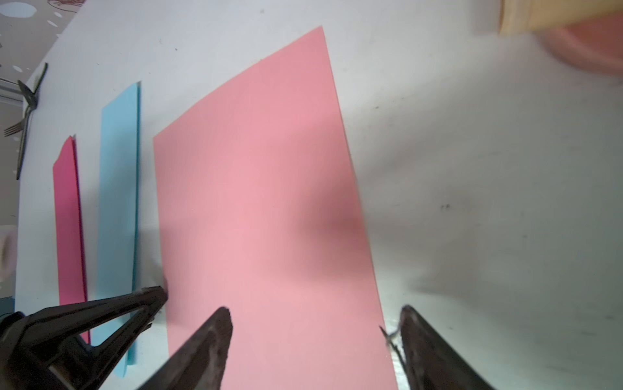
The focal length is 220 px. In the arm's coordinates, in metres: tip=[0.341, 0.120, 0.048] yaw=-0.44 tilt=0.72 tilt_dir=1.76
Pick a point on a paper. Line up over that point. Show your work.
Paper: at (264, 248)
Spot straight below the gripper: (352, 292)
Gap right in the image: about -0.065 m
Gap up in the image: about 0.019 m
Image right, in the arm's axes = (cos(yaw), sin(yaw)) = (cos(-0.44), sin(-0.44)) = (0.905, -0.426)
Image up, in the arm's axes = (-sin(yaw), cos(yaw)) = (0.426, 0.905)
Move = gap right * image right + gap up * image up = -0.065 * (0.905, -0.426) + 0.019 * (0.426, 0.905) = (-0.051, 0.045) m
Goal = tip + move = (0.341, 0.120) + (-0.051, 0.045) = (0.290, 0.165) m
Distance to move = sqrt((-0.051)^2 + 0.045^2) = 0.068 m
Lined up to begin with (within 0.02 m)? 0.068 >= 0.02, so no
